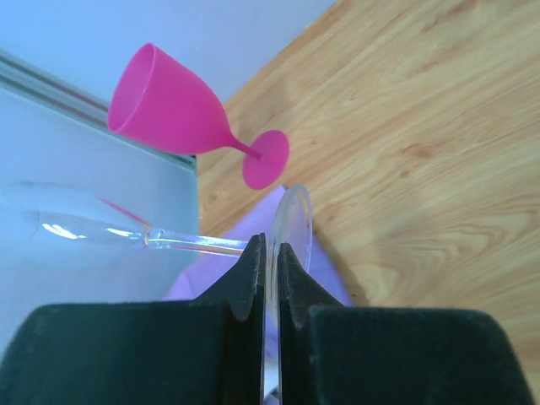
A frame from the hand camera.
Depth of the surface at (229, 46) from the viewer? 16.7 in
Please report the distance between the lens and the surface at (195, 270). 13.9 in
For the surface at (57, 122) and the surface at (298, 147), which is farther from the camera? the surface at (57, 122)
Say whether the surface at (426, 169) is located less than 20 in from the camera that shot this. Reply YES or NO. YES
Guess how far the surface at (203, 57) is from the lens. 17.0 in
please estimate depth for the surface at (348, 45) 13.9 in
